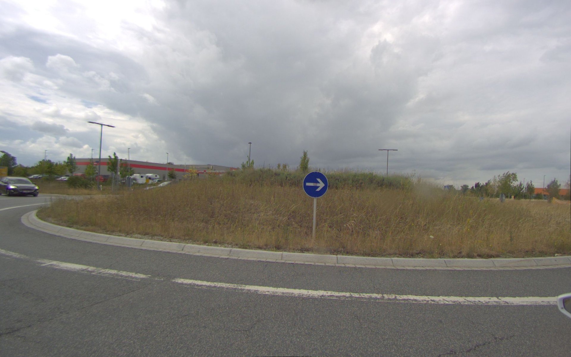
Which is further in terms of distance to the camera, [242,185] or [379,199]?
[242,185]

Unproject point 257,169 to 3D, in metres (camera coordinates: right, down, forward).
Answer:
(-1.51, -0.53, 14.66)

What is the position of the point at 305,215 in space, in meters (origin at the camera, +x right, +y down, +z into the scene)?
(0.54, 1.01, 8.80)

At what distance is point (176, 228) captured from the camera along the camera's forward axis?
7020mm

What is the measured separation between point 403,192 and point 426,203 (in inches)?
86.5

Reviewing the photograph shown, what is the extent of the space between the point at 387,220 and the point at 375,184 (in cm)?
546

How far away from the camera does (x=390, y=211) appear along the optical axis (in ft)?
28.6

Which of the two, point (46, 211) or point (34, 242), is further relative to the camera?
point (46, 211)

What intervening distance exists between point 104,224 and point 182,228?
213cm

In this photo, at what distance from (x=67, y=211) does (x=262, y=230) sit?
21.7ft

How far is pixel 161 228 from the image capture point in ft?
23.4

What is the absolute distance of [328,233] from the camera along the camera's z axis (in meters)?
6.74

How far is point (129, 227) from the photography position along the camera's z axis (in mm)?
7629

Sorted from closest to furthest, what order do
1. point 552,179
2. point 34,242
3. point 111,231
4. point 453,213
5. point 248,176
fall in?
point 34,242, point 111,231, point 453,213, point 248,176, point 552,179

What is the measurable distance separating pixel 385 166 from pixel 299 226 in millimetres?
35883

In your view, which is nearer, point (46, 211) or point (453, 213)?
point (453, 213)

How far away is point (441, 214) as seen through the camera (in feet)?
31.1

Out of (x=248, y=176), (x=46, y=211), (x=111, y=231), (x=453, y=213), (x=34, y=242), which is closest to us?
(x=34, y=242)

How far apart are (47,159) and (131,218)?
81946mm

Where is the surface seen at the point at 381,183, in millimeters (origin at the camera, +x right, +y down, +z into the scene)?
(4410, 105, 13800)

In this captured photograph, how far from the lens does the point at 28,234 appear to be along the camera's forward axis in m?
7.02

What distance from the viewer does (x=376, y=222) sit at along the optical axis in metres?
8.31

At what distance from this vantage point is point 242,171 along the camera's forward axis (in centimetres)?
1634
